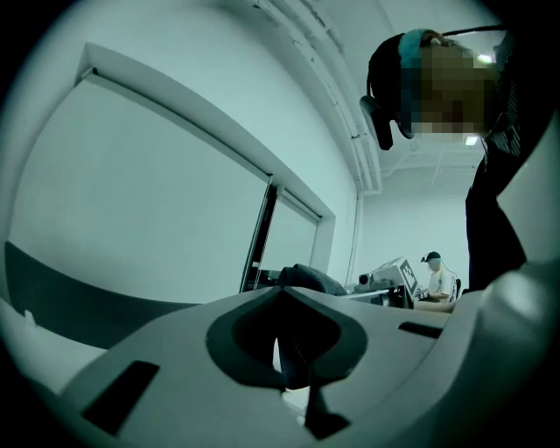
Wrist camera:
pixel column 350, row 220 depth estimate:
1878 millimetres
sensor-to-pixel column 330, row 185 distance:
1238 millimetres
3D dist pixel column 259, row 254 to pixel column 248, row 122:
778 millimetres
pixel column 262, row 152 depth (from camera):
678 millimetres
front-most of pixel column 259, row 254, pixel column 248, row 122:
pixel column 248, row 122
pixel column 246, row 106 distance to camera:
530 millimetres
pixel column 166, row 164 depth from viewpoint:
429 millimetres
est. distance pixel column 246, row 106 to pixel column 350, row 220:
1917 millimetres
